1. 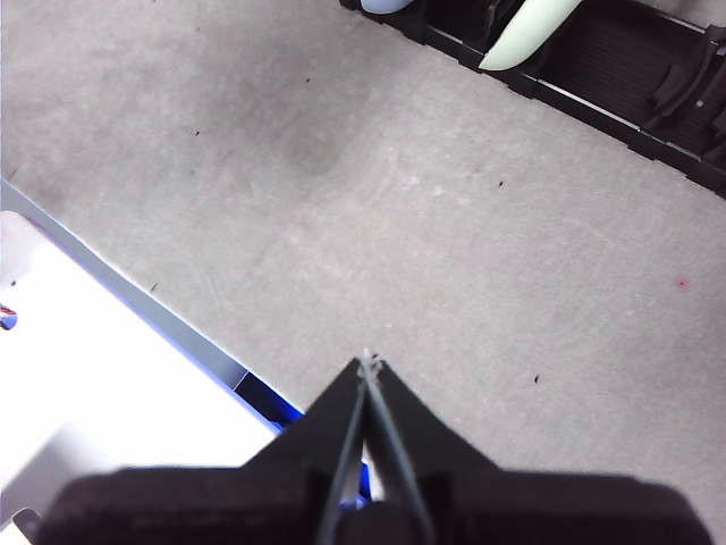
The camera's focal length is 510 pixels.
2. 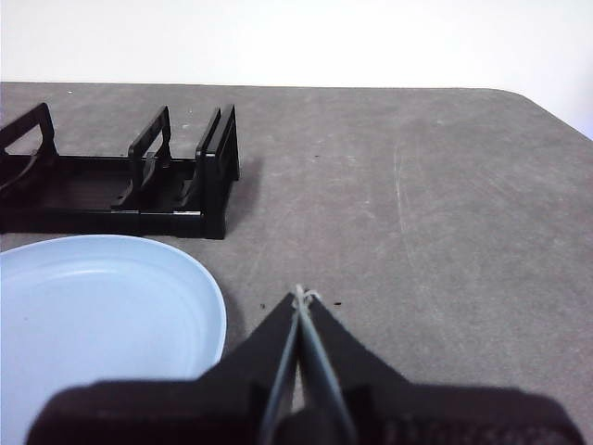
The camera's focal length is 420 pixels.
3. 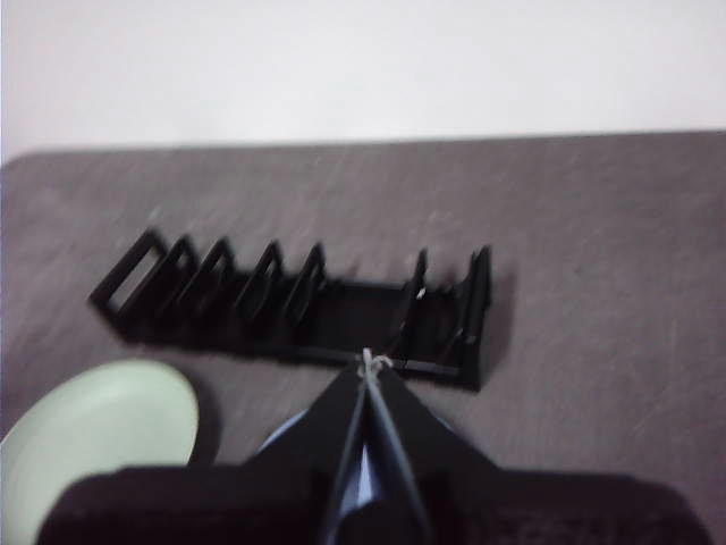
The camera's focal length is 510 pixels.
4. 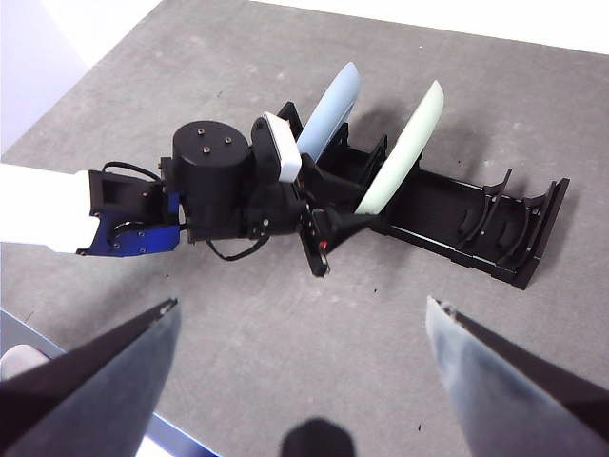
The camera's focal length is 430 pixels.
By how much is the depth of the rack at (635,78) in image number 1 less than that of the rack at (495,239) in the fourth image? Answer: 11.8 cm
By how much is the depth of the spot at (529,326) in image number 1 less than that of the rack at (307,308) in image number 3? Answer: 14.3 cm
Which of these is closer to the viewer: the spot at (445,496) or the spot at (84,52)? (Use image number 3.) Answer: the spot at (445,496)
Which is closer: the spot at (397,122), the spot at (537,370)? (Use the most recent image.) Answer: the spot at (537,370)
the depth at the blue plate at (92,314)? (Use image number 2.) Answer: 27.9 cm
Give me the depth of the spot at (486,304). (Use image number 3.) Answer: 52.7 cm
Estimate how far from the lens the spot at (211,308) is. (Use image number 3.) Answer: 58.3 cm
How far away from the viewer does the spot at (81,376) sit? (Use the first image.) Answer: 47.9 cm
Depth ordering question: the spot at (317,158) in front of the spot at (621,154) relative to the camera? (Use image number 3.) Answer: no
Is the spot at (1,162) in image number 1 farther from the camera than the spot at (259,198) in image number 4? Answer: yes
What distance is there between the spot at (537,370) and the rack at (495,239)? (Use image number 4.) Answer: 50.0 cm
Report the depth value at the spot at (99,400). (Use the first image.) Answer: 47.2 cm
